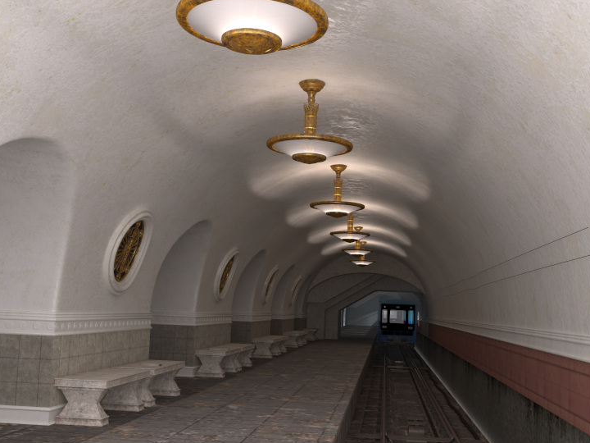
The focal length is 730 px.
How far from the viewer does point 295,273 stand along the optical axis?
26074mm

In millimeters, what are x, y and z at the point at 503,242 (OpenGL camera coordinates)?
(2985, -299, -10331)

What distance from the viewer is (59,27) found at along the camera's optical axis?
566 cm

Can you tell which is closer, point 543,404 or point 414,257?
point 543,404

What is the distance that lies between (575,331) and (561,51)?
11.3 feet

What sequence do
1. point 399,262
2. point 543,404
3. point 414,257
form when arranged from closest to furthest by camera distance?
point 543,404, point 414,257, point 399,262

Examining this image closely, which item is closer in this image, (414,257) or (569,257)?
(569,257)

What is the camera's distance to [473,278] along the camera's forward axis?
14.8 meters

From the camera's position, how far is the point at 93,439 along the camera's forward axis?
722 cm

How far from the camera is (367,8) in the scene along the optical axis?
20.5ft

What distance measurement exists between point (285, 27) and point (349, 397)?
7904 millimetres

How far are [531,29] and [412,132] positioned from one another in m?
4.67

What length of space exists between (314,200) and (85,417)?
9620 mm

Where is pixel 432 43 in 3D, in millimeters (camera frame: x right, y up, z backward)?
(1210, 1561, -6438)

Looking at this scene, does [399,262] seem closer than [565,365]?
No

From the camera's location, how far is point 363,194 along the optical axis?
1646cm

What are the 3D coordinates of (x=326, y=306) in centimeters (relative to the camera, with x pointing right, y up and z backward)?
(148, -397, -3383)

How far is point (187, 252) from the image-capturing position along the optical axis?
45.5 ft

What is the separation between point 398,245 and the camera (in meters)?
25.5

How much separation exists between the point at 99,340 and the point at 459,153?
5.19 m

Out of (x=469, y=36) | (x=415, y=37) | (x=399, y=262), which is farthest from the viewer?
(x=399, y=262)

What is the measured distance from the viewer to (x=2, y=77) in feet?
18.5

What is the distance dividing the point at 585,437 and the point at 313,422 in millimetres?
3135
